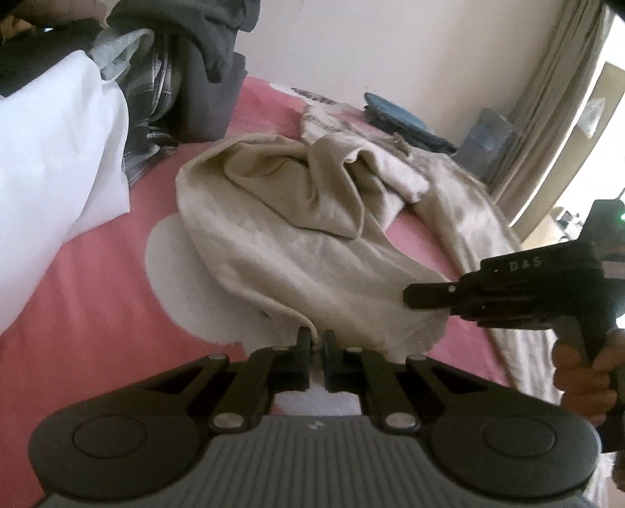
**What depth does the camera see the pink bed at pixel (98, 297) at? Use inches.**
5.7 in

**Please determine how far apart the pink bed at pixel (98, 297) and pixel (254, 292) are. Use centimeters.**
10.6 cm

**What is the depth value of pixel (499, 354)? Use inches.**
10.3 in

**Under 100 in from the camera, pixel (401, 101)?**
Yes

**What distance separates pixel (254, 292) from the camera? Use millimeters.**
187 mm

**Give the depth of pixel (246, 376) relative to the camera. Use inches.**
3.3 in

